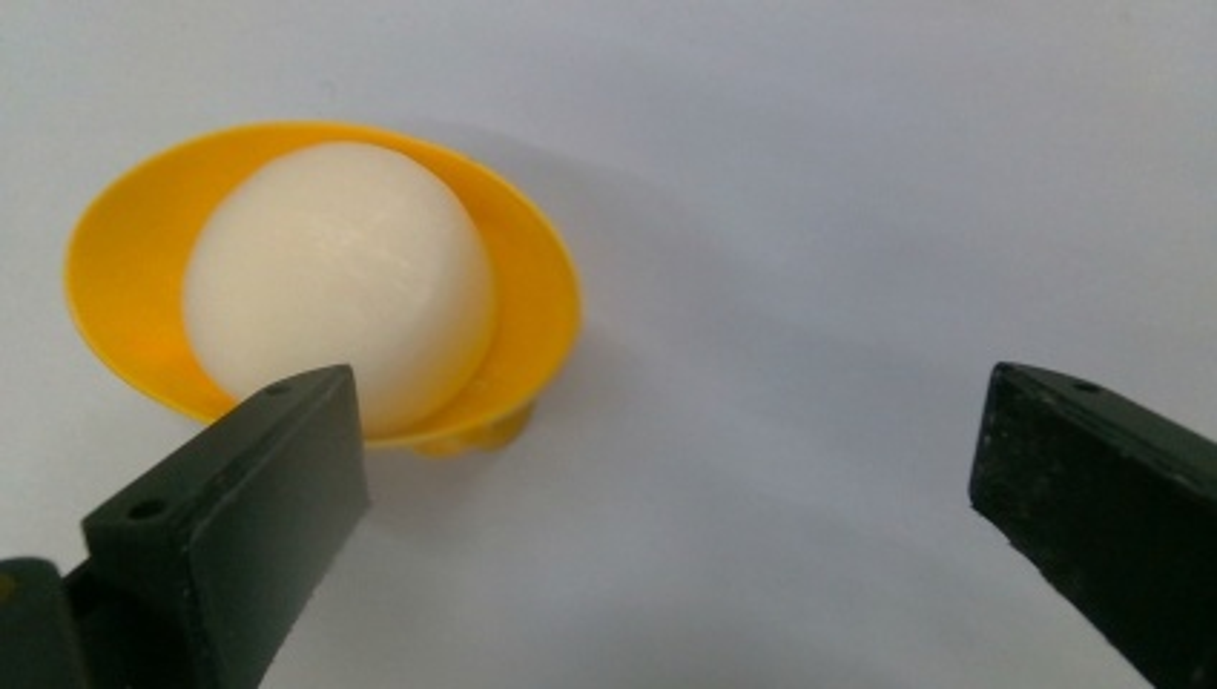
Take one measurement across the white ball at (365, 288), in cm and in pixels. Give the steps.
Physical span ≈ 6.8 cm
Edges: (198, 241), (490, 324)
Span in pixels = √((490 - 198)² + (324 - 241)²) = 304 px
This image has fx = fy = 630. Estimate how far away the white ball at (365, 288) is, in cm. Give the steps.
Distance from the camera = focal length · physical span / span in pixels = 630 · 6.8 / 304 = 14.1 cm
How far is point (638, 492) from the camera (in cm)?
17.4
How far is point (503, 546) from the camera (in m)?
0.174
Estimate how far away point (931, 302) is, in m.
0.180
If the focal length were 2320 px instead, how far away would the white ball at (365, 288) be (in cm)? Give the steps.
Distance from the camera = focal length · physical span / span in pixels = 2320 · 6.8 / 304 = 51.9 cm
